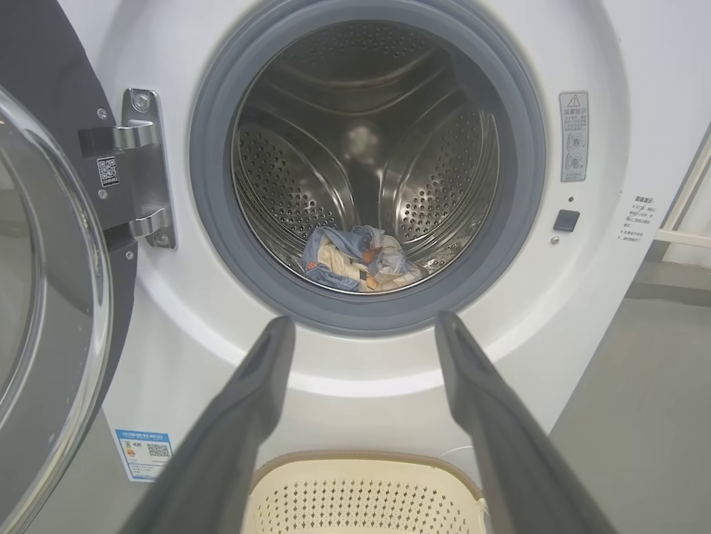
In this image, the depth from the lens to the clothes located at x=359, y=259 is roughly 48.8 centimetres.
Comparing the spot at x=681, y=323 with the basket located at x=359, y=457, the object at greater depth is the spot at x=681, y=323.
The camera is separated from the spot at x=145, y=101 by 28.3 centimetres.
